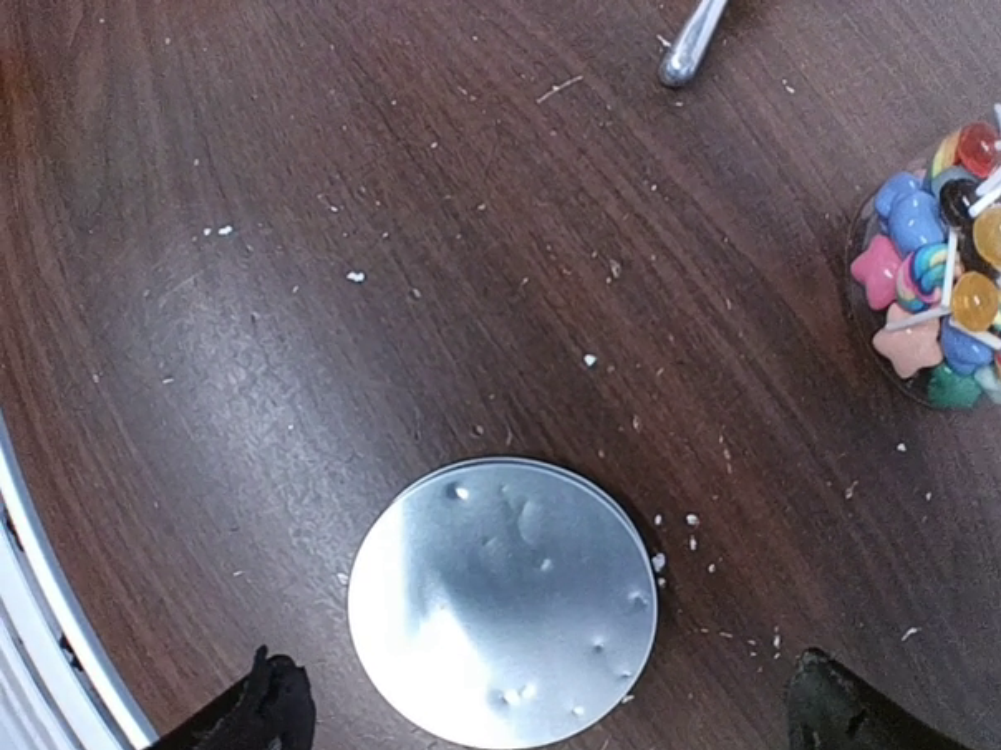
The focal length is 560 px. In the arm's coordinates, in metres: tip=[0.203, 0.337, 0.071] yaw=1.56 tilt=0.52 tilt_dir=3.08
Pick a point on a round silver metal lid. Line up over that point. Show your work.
Round silver metal lid: pixel (502, 586)
Where the gripper would land: (541, 619)
Gap right in the image ~ -0.010 m
Gap up in the image ~ 0.010 m
Image right, in the arm's axes = (cos(yaw), sin(yaw)) = (cos(1.56), sin(1.56)) = (0.011, 1.000)
Image up, in the arm's axes = (-sin(yaw), cos(yaw)) = (-1.000, 0.011)
Move = gap right * image right + gap up * image up = -0.010 * (0.011, 1.000) + 0.010 * (-1.000, 0.011) = (-0.010, -0.010) m
Goal = tip + move = (0.203, 0.337) + (-0.010, -0.010) = (0.193, 0.327) m
Length of the move = sqrt((-0.010)**2 + (-0.010)**2) = 0.014 m
Lined up before moving (within 0.02 m)? 0.014 < 0.02, so yes
